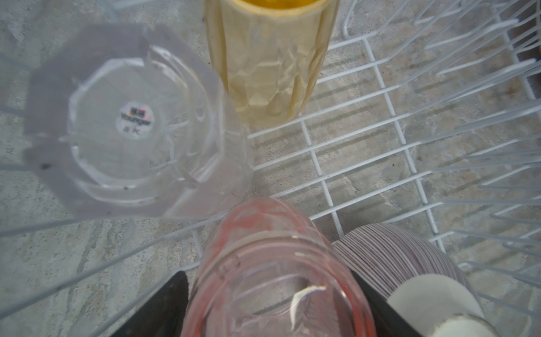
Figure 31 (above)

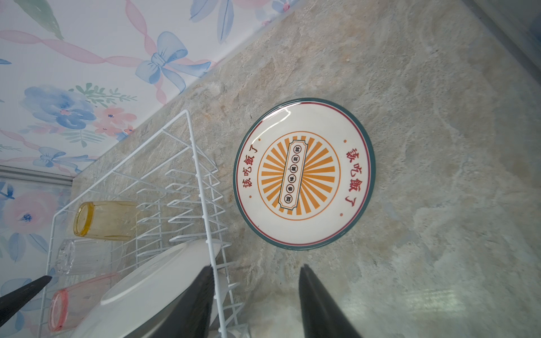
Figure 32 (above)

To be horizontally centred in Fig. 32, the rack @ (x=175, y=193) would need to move right.
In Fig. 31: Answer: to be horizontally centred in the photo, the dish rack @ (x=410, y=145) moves left.
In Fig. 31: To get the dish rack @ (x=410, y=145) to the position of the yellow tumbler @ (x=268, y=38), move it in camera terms 13cm left, 3cm up and 8cm back.
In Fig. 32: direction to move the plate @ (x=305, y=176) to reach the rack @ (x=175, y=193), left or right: left
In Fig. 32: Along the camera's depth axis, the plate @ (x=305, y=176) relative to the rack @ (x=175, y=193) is closer.
